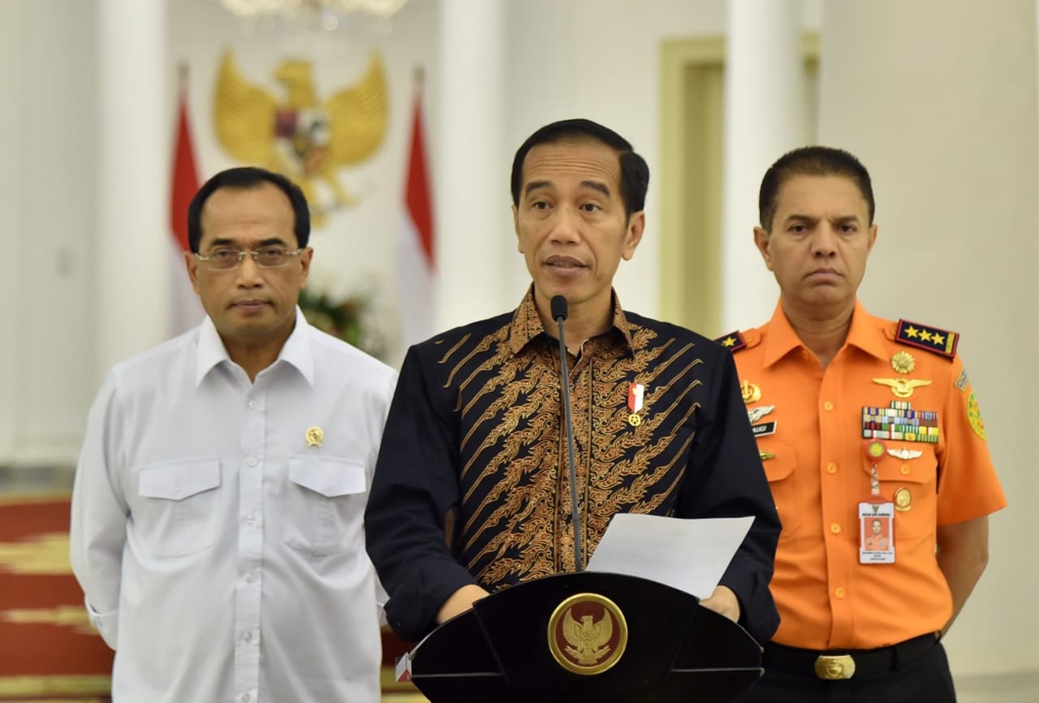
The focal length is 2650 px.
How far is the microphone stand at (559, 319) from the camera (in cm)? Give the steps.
Edge pixels: (559, 294), (575, 569)
Actual span ≈ 39.4 cm
Span in the image = √((575 − 559)² + (569 − 294)²) = 275 px
Distance from the camera = focal length × actual span ÷ span in the image = 2650 × 39.4 ÷ 275 = 379.7 cm
